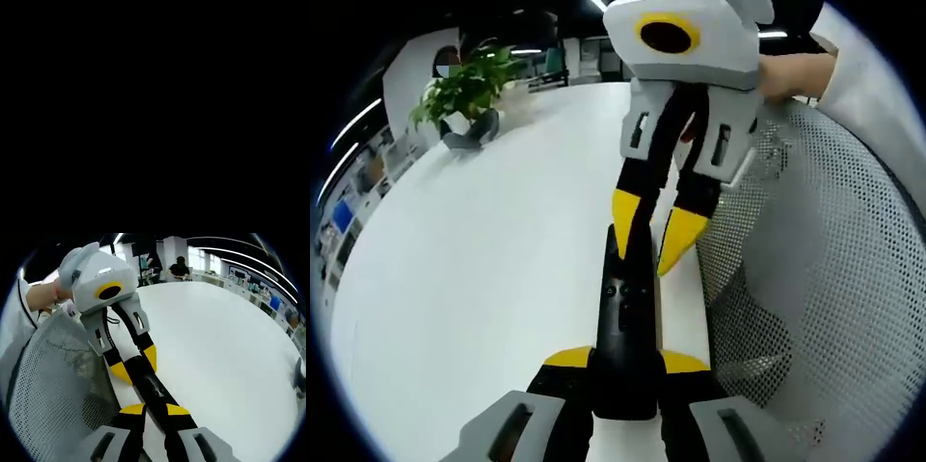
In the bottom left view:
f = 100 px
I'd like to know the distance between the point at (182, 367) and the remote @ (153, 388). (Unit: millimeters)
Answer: 70 millimeters
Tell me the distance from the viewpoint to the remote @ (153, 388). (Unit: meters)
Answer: 0.155 meters
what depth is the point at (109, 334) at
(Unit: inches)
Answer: 5.9 inches
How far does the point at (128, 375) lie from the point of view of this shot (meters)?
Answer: 0.166 meters
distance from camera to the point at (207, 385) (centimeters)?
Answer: 15.4 centimeters
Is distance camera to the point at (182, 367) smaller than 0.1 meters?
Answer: No
